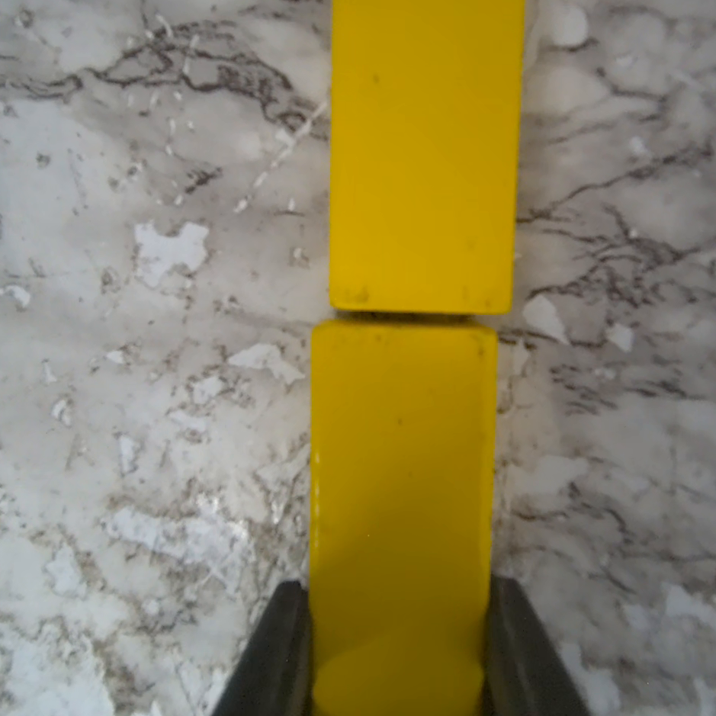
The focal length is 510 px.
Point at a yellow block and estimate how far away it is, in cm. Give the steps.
Location: (403, 389)
Opposite edges: (309, 552), (489, 554)
Size in pixels = √((489 - 309)² + (554 - 552)²) = 180 px
Actual size ≈ 2.8 cm
Depth = focal length × actual size / size in pixels = 510 × 2.8 / 180 = 7.9 cm
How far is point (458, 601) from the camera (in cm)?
8.1
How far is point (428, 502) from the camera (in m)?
0.08
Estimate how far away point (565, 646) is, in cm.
9.9
